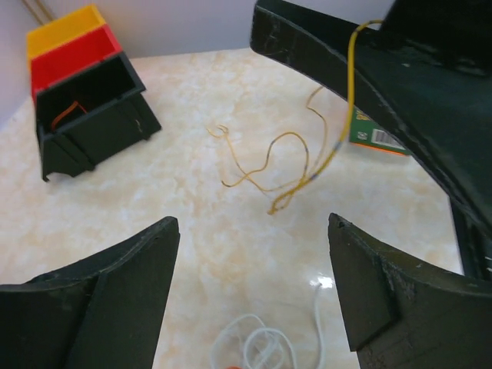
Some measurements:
In a straight line, how far is the black plastic bin near (x=115, y=117) from the fingertips?
32.0 centimetres
How much approach distance remains between the fingertips and the box near (x=366, y=134)?
18.1 centimetres
Relative to the gripper, how far over to the left or right is the box near (x=366, y=134)?
12.9 centimetres to the right
